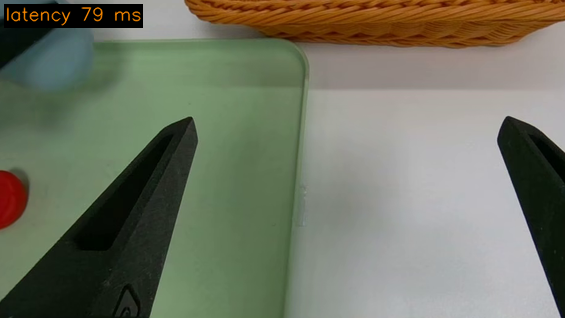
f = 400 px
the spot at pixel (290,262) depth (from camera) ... 29.4 centimetres
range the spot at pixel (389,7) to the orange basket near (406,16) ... 1.2 centimetres
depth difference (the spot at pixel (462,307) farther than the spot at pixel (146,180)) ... 17.1 centimetres
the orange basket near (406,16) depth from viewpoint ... 24.7 centimetres
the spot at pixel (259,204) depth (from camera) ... 31.4 centimetres
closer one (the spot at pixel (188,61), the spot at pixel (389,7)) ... The spot at pixel (389,7)
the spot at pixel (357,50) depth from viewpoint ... 34.3 centimetres
